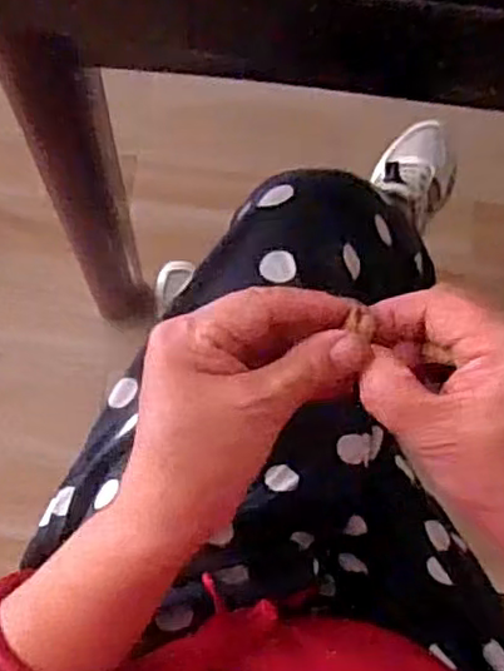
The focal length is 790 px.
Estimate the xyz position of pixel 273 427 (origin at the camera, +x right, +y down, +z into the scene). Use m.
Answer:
(0.008, 0.038, 0.312)

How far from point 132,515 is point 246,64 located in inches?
13.56

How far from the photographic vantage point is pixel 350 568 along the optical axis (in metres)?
0.468

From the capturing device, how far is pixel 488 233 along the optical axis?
1.106 metres

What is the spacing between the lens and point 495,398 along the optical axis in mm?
291

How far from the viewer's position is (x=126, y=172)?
109.5 cm

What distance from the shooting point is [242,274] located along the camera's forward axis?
451 mm

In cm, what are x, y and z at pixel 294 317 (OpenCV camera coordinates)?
(1.7, -0.6, 32.1)

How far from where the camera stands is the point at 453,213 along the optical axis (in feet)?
3.650

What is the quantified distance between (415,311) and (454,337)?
0.067 ft

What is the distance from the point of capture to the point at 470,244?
3.661 feet

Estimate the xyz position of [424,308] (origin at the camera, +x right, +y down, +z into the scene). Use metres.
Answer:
(0.068, -0.009, 0.317)

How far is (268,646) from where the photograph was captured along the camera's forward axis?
1.228ft

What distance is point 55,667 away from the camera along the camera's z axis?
1.017ft
